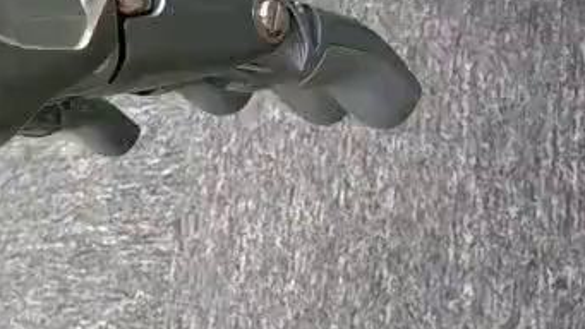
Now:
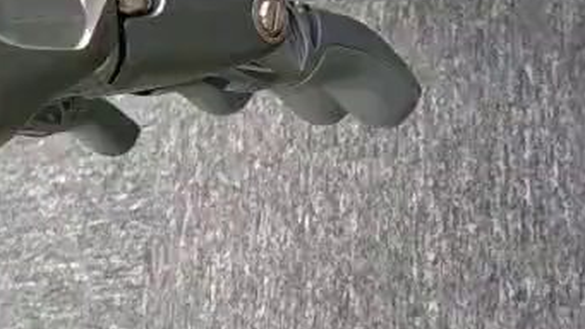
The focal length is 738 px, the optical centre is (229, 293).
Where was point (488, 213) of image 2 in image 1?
[531, 196]
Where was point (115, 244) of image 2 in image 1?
[145, 209]
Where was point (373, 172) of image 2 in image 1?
[413, 147]
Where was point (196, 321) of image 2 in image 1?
[224, 291]
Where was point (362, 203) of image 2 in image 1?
[400, 179]
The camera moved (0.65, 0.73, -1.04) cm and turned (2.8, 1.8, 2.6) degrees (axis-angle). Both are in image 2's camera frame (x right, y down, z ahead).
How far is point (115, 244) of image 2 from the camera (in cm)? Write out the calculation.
Same point in image 1: (145, 209)
Lens distortion: small
With the camera's turn undone = (145, 209) rotated by (-2.8, -1.8, -2.6) degrees = (119, 249)
Disparity in y = 249 - 244 = 5 px, too small to triangulate
Estimated depth ~ 87.6 cm
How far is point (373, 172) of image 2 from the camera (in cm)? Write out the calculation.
Same point in image 1: (413, 147)
Lens distortion: small
With the camera's turn undone = (413, 147) rotated by (-2.8, -1.8, -2.6) degrees = (381, 178)
Disparity in x = 381 - 373 = 8 px, too small to triangulate
Estimated depth ~ 69.8 cm
